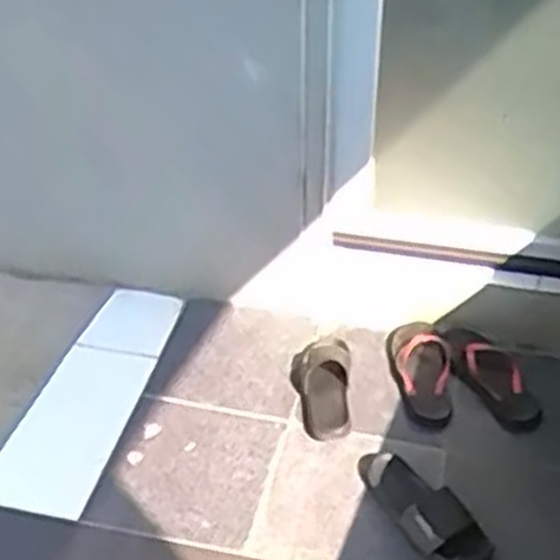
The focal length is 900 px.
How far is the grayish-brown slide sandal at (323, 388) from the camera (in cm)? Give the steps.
Edges: (320, 337), (320, 440)
Physical span ~ 20.2 cm
Span in the image = 440 - 337 = 103 px
Distance from the camera = focal length * physical span / span in the image = 900 * 20.2 / 103 = 176.5 cm
